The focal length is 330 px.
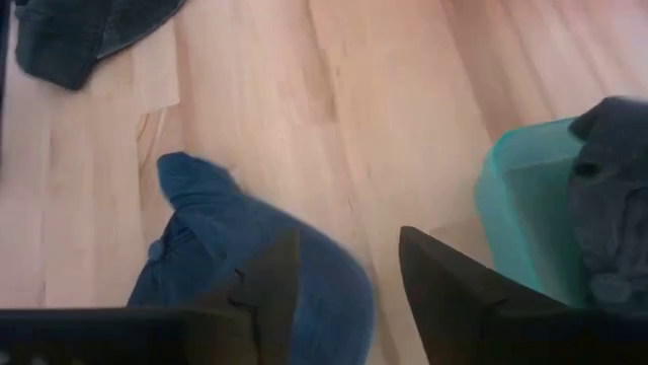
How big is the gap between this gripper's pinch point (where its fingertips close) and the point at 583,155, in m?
0.134

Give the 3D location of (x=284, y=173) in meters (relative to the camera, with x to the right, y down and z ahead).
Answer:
(-0.032, -0.008, 0.275)

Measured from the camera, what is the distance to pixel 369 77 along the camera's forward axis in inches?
11.28

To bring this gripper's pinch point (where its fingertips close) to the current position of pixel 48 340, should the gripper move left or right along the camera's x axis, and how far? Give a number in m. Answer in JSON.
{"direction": "left", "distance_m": 0.040}

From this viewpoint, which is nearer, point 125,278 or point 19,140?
point 125,278

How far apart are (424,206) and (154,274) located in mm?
215

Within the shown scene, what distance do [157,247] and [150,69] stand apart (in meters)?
0.185

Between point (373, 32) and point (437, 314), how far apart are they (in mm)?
276

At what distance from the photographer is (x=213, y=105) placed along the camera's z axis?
0.303 m

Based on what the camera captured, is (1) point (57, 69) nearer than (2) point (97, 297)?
No

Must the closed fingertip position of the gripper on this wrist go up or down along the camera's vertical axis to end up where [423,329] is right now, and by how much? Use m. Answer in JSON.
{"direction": "down", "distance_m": 0.021}

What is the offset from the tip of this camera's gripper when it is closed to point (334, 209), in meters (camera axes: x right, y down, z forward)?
(-0.001, 0.001, 0.151)

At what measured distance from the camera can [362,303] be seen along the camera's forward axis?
21.1 centimetres

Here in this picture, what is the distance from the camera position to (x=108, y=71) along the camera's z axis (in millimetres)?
334

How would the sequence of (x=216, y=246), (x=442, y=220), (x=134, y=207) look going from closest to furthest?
1. (x=216, y=246)
2. (x=442, y=220)
3. (x=134, y=207)

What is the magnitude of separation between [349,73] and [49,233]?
12.11 inches

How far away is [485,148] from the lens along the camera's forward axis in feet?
0.836

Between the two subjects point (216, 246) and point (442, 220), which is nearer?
point (216, 246)

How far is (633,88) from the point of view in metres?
0.249

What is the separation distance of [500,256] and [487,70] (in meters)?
0.153

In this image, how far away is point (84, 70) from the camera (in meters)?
0.331

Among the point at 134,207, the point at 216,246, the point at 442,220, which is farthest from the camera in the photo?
the point at 134,207

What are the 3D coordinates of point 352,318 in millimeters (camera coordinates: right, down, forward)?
(19, 84, 204)

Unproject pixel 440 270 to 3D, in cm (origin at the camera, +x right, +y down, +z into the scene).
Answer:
(2.8, 2.0, 7.8)

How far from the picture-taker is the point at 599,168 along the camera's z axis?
159 millimetres

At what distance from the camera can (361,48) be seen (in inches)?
11.62

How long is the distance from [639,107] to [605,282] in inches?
3.74
